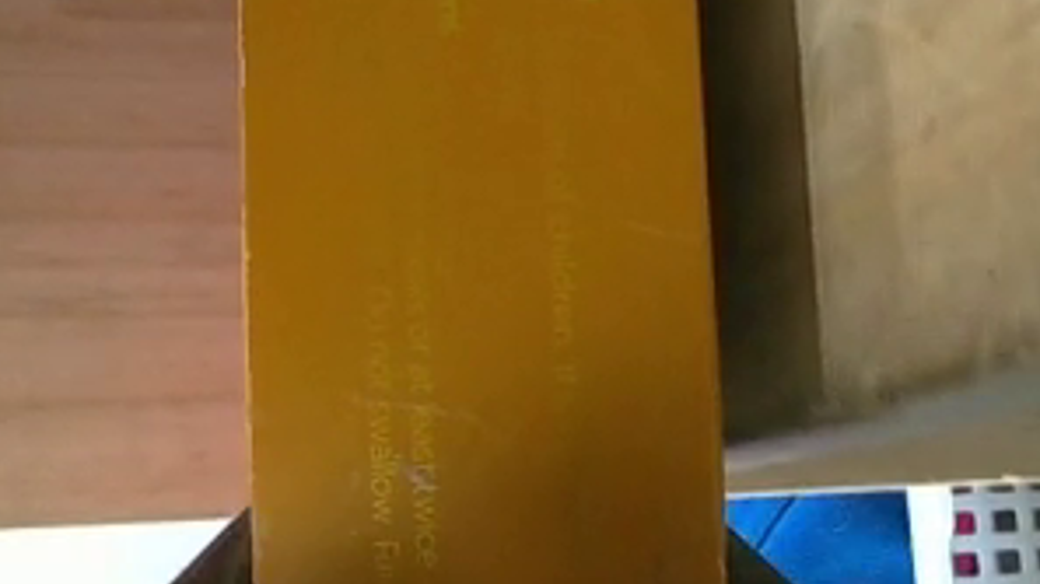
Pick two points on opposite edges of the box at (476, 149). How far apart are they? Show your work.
True span ≈ 3.9 cm
Edges: (247, 156), (702, 143)
Span in the image = √((702 − 247)² + (156 − 143)²) = 455 px
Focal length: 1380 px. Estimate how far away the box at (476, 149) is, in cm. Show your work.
Depth = focal length × true span / span in the image = 1380 × 3.9 / 455 = 11.8 cm
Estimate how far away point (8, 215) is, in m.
0.281
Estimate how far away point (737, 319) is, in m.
0.130
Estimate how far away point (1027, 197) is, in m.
0.082
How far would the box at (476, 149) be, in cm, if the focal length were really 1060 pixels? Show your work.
Depth = focal length × true span / span in the image = 1060 × 3.9 / 455 = 9.1 cm
